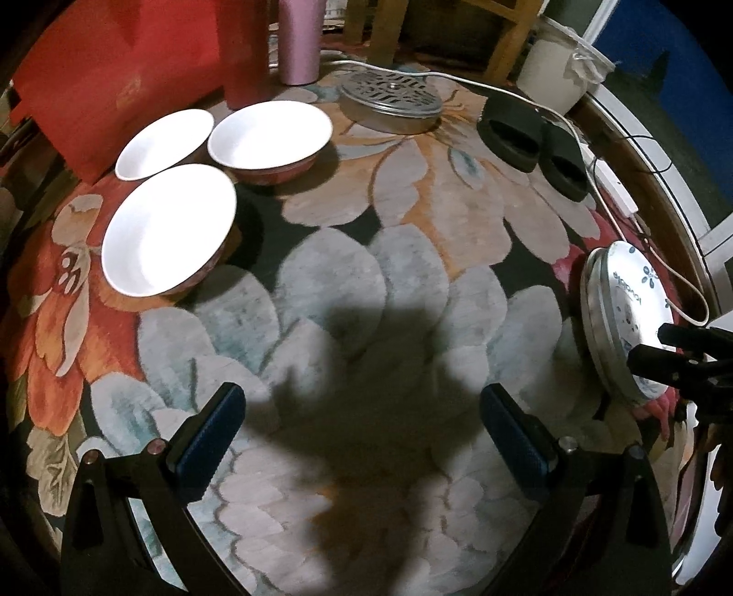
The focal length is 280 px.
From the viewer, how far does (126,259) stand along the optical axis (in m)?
0.154

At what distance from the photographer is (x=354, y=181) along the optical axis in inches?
9.82

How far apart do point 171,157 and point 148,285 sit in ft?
0.512

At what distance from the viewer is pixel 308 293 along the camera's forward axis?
0.203m

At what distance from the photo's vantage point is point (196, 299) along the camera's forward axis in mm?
186

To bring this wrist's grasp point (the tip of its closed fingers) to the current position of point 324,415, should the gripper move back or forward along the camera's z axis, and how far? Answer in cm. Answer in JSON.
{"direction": "forward", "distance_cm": 4.4}

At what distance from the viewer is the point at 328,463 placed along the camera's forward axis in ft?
0.535

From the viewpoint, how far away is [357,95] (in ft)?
0.838

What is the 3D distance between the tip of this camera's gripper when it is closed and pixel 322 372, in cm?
6.2

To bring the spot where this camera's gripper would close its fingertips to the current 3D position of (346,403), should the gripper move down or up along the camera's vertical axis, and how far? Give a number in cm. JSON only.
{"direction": "down", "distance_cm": 3.0}

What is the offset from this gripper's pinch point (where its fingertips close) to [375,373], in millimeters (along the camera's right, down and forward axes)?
(7, 12, 60)

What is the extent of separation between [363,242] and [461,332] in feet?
0.349

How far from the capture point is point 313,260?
213mm

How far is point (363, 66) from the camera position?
337 millimetres

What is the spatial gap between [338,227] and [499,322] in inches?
6.19

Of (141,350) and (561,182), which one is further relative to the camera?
(561,182)

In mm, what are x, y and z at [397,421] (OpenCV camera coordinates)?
(22, 78, 180)

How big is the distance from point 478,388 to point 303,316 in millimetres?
142

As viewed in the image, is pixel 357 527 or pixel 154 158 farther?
pixel 154 158

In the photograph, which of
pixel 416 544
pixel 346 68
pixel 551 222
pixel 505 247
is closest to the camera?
pixel 416 544

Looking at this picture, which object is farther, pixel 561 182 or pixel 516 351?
pixel 561 182

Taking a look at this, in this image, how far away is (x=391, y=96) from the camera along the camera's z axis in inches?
10.58

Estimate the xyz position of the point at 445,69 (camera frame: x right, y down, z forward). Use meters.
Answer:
(0.167, -0.495, 0.421)

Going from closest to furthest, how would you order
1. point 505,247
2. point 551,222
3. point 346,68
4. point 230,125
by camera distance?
point 230,125 < point 505,247 < point 551,222 < point 346,68

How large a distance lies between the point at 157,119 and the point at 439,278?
0.384 metres

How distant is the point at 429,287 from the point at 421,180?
0.122 metres

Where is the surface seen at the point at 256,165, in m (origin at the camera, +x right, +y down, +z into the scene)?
(-0.101, -0.130, 0.225)
